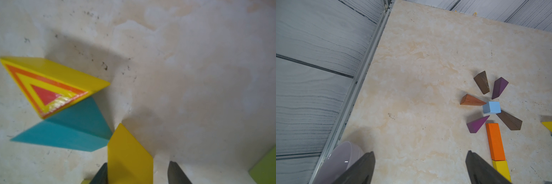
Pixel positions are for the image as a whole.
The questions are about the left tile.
sideways and up-down fingertip shift to the striped yellow triangle located at 49,86 (millimetres): 52 left; 63 up
planar end effector move to the teal wedge located at 71,129 (millimetres): 41 left; 40 up
